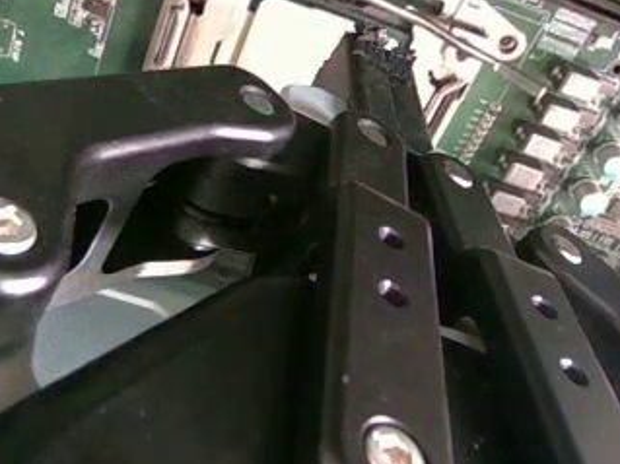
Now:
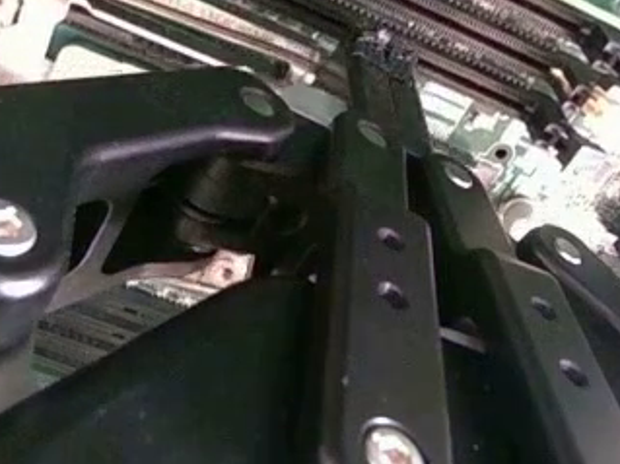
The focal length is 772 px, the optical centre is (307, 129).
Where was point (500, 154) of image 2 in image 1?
[617, 69]
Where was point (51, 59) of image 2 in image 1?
[252, 10]
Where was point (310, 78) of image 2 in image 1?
[460, 14]
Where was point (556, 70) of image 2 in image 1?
out of view
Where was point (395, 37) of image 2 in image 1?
out of view
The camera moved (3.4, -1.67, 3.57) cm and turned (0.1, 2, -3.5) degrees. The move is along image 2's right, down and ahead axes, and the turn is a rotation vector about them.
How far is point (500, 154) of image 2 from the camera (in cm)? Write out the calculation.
Match in image 1: (617, 69)
Lens distortion: small
Corrected for the turn = (617, 69) rotated by (-0.1, -2, 3.5) degrees = (589, 89)
Parallax in x = 589 − 500 = 89 px
Pixels from centre = 589 − 307 = 282 px
Depth = (focal length × move right − pixels from centre × move ahead) ÷ parallax = (772 × 3.4 − 282 × 3.57) ÷ 89 = (2624.8 − 1006.74) ÷ 89 = 1618.06 ÷ 89 = 18.2 cm
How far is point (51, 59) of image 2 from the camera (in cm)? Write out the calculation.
Match in image 1: (252, 10)
Lens distortion: small
Corrected for the turn = (252, 10) rotated by (-0.1, -2, 3.5) degrees = (232, 7)
Parallax in x = 232 − 51 = 181 px
Pixels from centre = 232 − 307 = -75 px
Depth = (focal length × move right − pixels from centre × move ahead) ÷ parallax = (772 × 3.4 − (-75) × 3.57) ÷ 181 = (2624.8 − (-267.75)) ÷ 181 = 2892.55 ÷ 181 = 16.0 cm
